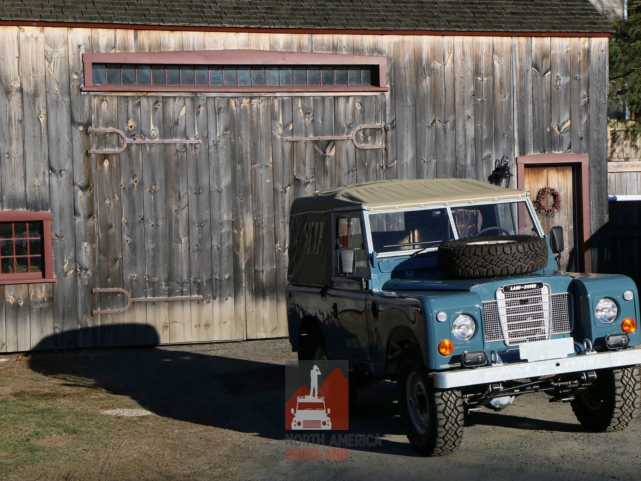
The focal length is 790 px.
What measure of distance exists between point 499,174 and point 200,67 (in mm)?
4841

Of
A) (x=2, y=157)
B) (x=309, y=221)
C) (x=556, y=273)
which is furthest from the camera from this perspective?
(x=2, y=157)

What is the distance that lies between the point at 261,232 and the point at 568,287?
6.73 meters

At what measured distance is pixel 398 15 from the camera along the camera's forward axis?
12.7m

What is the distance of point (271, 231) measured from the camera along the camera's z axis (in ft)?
40.1

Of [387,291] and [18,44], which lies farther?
[18,44]

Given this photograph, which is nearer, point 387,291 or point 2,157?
point 387,291

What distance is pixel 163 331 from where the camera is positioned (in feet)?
39.3

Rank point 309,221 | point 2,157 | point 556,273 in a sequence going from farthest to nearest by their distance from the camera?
1. point 2,157
2. point 309,221
3. point 556,273

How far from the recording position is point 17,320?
37.6 feet

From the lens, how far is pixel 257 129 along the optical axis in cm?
1217

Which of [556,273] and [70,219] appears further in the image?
[70,219]

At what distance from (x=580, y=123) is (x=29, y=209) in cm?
882

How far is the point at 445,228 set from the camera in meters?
7.07

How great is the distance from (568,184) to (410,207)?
282 inches

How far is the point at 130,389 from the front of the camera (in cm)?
933

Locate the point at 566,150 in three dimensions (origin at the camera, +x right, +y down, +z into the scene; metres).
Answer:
(4.10, -1.50, 13.10)

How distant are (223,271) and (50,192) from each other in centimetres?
276

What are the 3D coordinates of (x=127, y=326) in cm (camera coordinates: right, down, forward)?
(-288, 129, 1186)

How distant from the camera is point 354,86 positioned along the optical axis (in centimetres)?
1249

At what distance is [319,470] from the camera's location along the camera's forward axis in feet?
19.3

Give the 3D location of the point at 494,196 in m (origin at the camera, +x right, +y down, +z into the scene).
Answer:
(1.59, -0.40, 7.17)

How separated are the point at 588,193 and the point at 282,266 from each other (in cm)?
534
